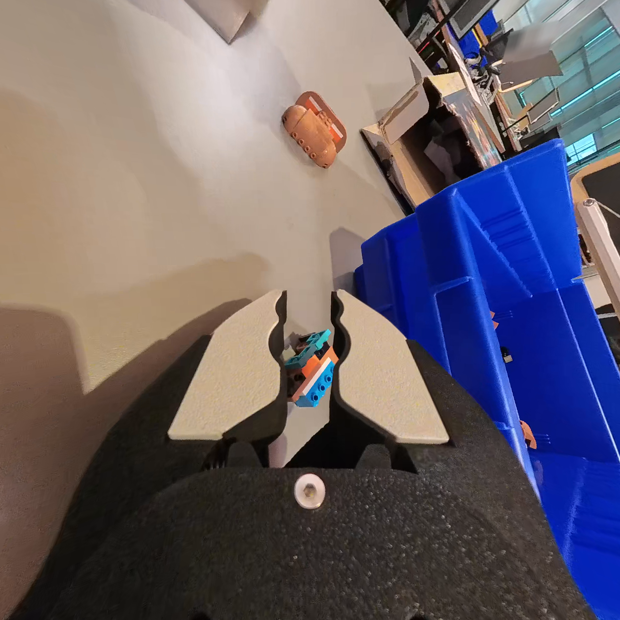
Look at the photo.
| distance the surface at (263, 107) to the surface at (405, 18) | 261.3 cm |
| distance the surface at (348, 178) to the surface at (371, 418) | 28.7 cm |
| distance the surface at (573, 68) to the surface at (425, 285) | 759.9 cm |
